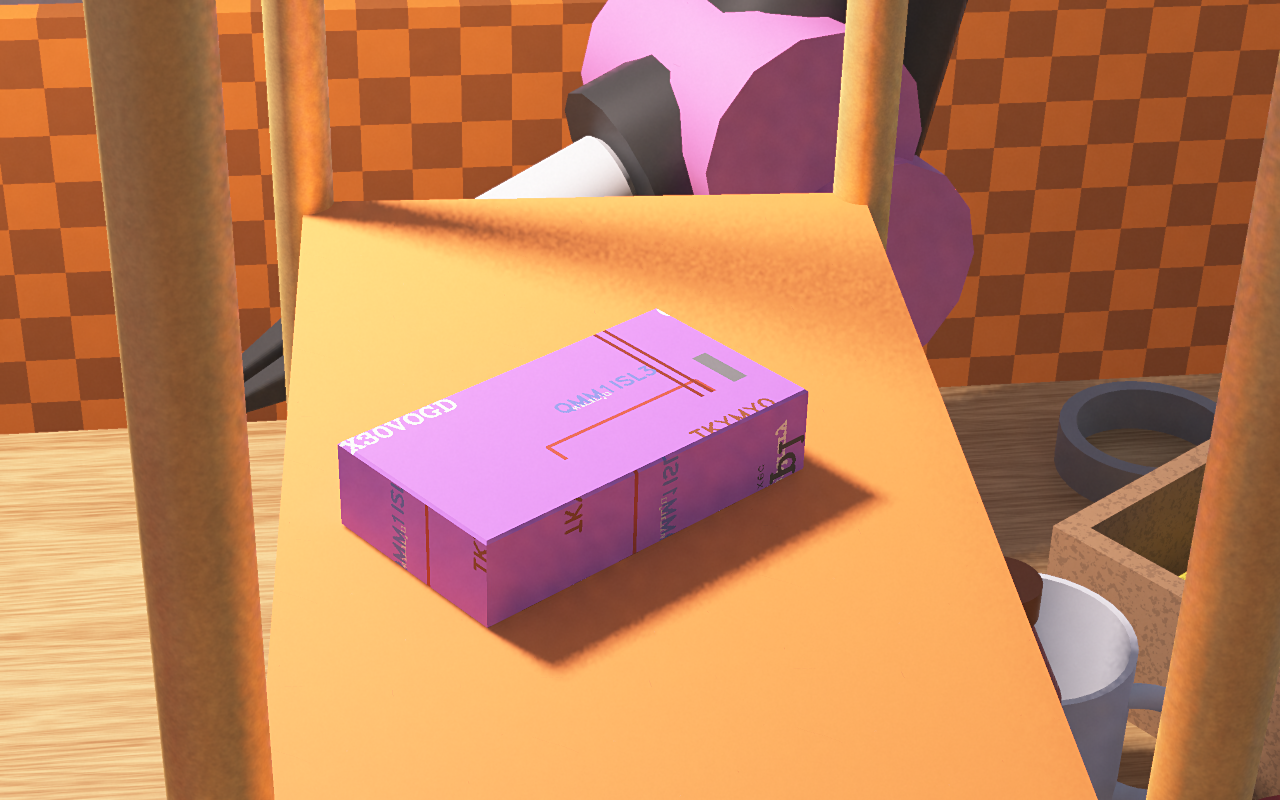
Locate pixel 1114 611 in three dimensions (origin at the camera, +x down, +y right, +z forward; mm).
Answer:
(85, 191, 932)

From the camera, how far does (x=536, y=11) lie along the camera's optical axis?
1268 millimetres

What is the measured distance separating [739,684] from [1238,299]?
0.676ft

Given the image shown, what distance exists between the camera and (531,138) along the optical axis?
1.306 meters

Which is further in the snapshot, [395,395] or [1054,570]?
[1054,570]

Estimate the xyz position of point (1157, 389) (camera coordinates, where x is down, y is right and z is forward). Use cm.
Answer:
(-0.5, 27.0, 121.2)

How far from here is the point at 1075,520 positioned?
1.013 m

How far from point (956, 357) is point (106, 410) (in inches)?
20.12

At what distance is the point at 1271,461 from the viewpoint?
1.374 feet

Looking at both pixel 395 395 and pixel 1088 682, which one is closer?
pixel 395 395

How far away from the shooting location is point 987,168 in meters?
1.356

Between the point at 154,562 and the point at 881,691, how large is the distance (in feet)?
0.743

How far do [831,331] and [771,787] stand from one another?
0.222 metres

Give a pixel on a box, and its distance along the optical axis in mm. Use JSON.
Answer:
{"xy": [570, 463], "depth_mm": 615}

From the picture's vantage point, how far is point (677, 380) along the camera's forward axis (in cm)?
65.3

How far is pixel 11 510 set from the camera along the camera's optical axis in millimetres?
1132

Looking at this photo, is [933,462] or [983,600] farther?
[933,462]

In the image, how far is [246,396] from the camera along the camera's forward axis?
95.3 cm
